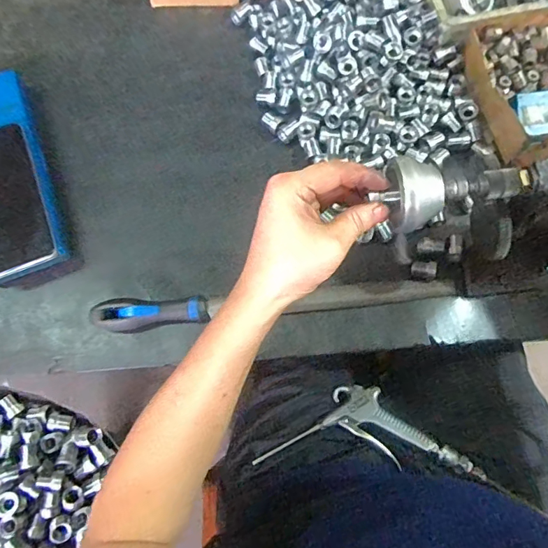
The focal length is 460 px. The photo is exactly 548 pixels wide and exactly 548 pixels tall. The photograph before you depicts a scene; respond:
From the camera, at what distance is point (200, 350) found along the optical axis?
0.32 m

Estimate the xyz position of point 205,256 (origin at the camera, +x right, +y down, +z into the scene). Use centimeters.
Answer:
(-7.2, -1.8, 48.6)

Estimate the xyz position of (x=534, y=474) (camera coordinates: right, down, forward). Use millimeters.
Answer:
(280, 216, 498)

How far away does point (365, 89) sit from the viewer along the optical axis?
0.53 metres

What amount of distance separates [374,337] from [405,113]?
25.8cm

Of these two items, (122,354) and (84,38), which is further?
(84,38)

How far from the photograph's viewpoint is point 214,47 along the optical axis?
0.59m

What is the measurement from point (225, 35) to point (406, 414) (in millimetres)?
521

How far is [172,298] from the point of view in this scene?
18.61 inches

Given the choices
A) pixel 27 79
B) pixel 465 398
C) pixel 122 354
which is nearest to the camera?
pixel 122 354

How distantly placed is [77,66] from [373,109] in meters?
0.37

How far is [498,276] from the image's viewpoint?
0.47 meters

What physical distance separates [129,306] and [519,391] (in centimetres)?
44.2

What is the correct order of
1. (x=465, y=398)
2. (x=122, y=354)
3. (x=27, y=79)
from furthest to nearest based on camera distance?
(x=27, y=79), (x=465, y=398), (x=122, y=354)

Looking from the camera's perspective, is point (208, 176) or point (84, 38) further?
point (84, 38)

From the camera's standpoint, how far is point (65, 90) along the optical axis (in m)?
0.57

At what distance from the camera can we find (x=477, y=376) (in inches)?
20.56

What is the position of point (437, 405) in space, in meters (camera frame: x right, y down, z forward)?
(0.187, 0.151, 0.531)

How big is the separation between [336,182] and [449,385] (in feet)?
1.10

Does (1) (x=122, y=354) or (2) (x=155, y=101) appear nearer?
(1) (x=122, y=354)

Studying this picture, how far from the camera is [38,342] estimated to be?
485 millimetres

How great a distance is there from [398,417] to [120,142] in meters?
0.46

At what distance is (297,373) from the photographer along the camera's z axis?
0.58 metres
